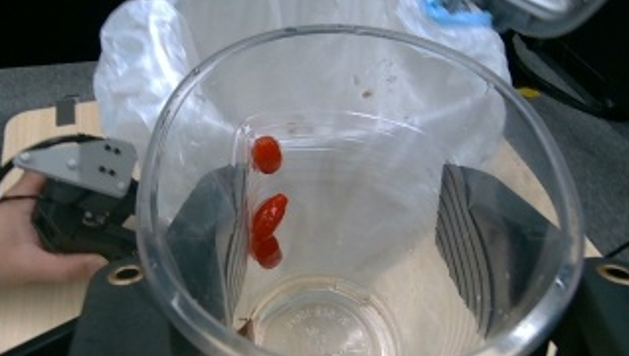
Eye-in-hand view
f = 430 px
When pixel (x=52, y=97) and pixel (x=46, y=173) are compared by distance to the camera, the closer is pixel (x=46, y=173).
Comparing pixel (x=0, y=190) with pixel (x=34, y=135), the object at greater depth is pixel (x=34, y=135).
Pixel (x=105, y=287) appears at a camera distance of 68 mm.
